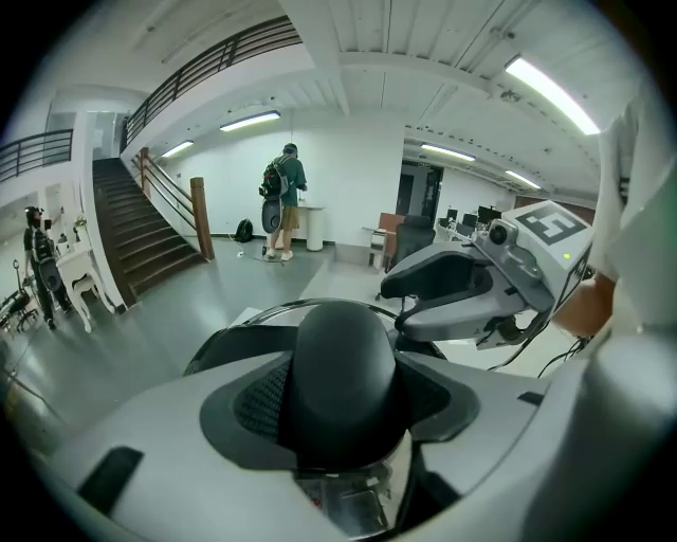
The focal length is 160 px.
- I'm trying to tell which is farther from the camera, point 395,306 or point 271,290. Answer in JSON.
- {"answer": "point 395,306"}
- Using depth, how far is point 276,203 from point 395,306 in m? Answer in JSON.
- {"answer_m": 1.97}
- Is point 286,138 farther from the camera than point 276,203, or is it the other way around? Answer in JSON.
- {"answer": "point 286,138"}
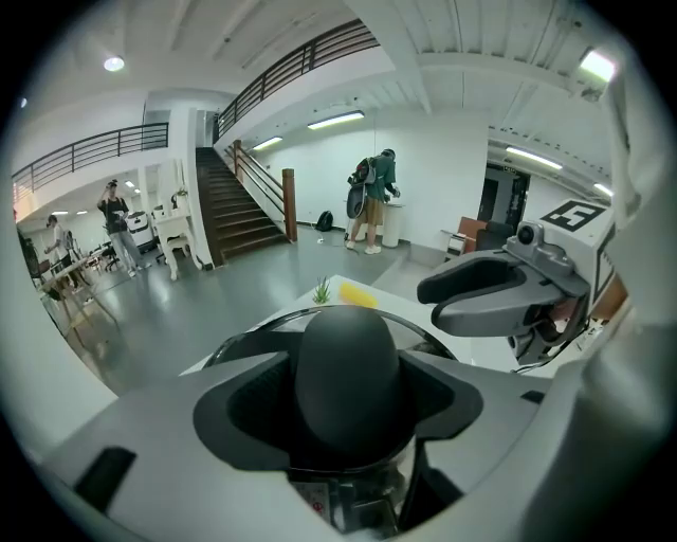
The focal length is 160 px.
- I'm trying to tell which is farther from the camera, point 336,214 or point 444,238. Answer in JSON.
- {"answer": "point 336,214"}
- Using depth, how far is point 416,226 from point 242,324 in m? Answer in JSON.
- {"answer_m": 2.97}
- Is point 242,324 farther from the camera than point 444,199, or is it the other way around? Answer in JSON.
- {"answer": "point 444,199"}
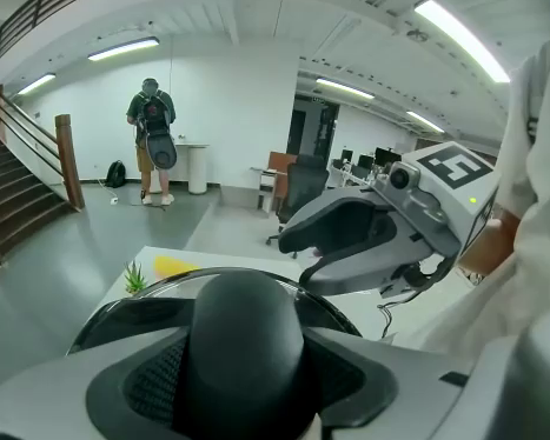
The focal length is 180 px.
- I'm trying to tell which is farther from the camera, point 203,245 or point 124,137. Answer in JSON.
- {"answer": "point 124,137"}
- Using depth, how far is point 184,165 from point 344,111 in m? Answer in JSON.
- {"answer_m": 4.81}
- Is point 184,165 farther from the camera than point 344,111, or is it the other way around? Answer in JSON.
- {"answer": "point 344,111"}
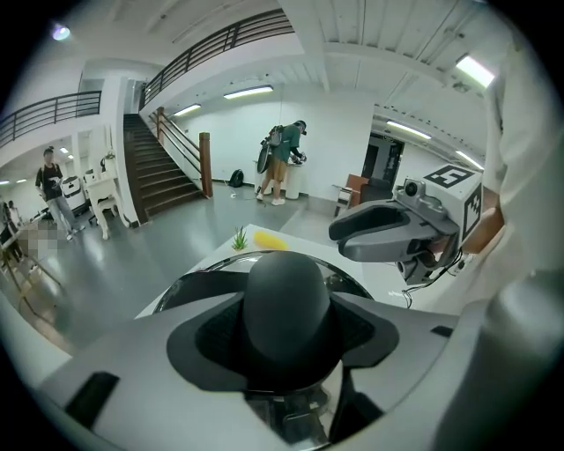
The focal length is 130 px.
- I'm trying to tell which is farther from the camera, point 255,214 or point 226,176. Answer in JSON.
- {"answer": "point 226,176"}
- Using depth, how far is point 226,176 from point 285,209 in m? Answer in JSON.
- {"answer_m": 2.42}
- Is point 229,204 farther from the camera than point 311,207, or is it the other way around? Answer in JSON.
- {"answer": "point 311,207"}
